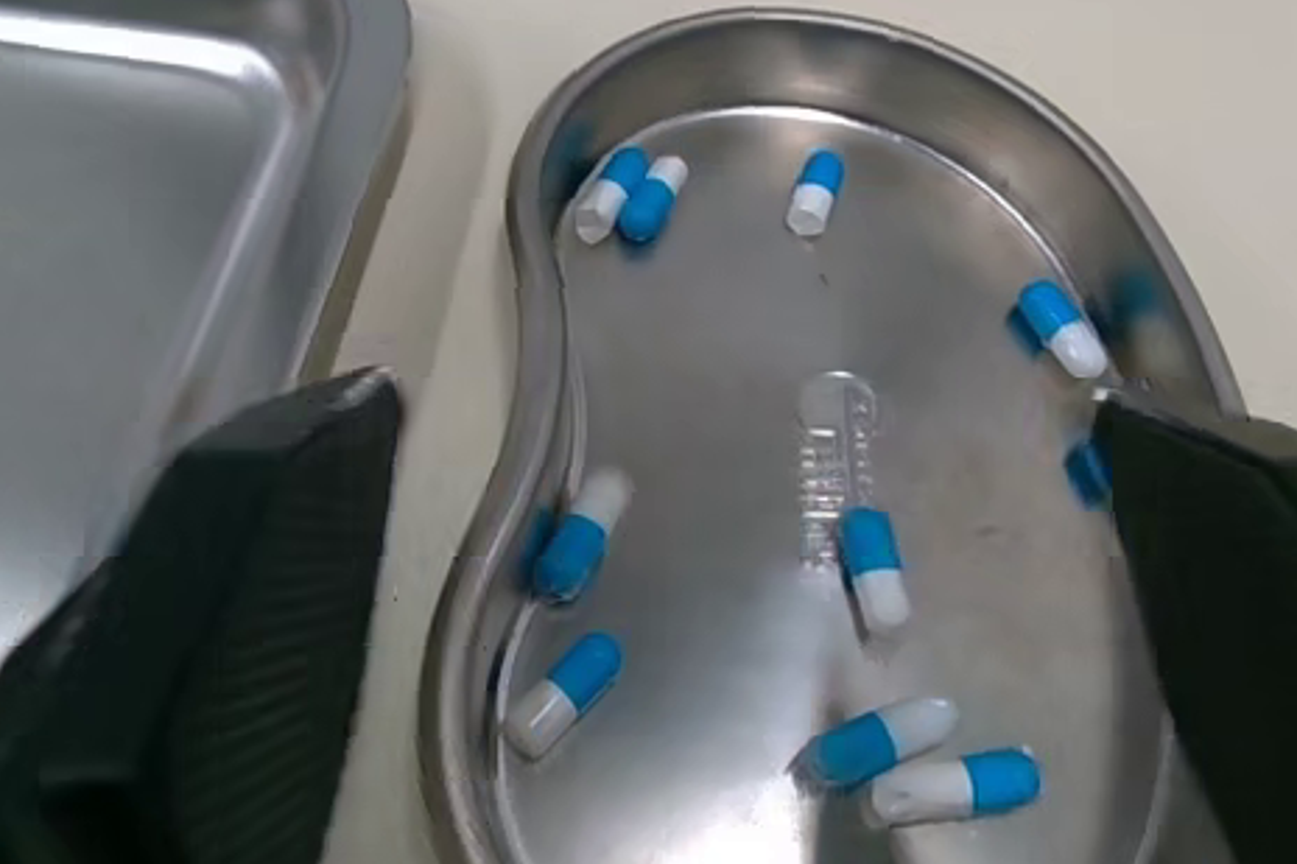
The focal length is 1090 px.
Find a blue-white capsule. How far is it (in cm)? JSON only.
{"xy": [574, 683], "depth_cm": 14.5}
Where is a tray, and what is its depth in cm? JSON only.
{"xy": [655, 862], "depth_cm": 13.8}
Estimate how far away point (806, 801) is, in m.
0.147
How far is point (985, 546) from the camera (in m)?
0.174
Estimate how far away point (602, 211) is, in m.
0.191
